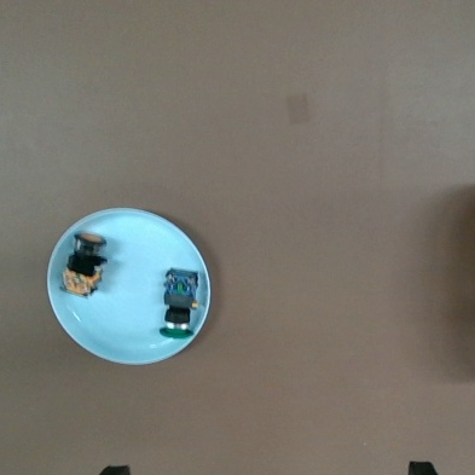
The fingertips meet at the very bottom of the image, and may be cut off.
* **the light blue plate seen at (117, 323) left/right of gripper:** left
* **remaining TCP advance to the light blue plate seen at (117, 323):** 39.6 cm
